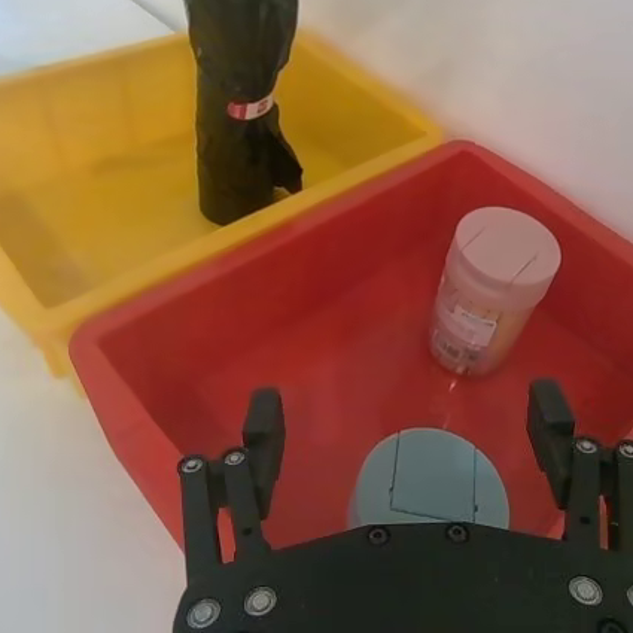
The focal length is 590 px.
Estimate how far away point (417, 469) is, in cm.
18.7
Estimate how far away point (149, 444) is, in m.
0.195
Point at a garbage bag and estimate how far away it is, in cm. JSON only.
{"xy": [240, 69], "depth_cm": 27.6}
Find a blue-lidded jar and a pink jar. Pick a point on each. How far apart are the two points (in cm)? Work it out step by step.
Blue-lidded jar: at (429, 475), depth ≈ 18.6 cm
Pink jar: at (492, 292), depth ≈ 25.9 cm
Gap in the image plane ≈ 6.6 cm
Depth gap = 25.9 − 18.6 = 7.3 cm
Distance = √(gap in the image plane² + depth gap²) = √(6.6² + 7.3²) = 9.8 cm
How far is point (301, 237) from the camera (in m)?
0.273
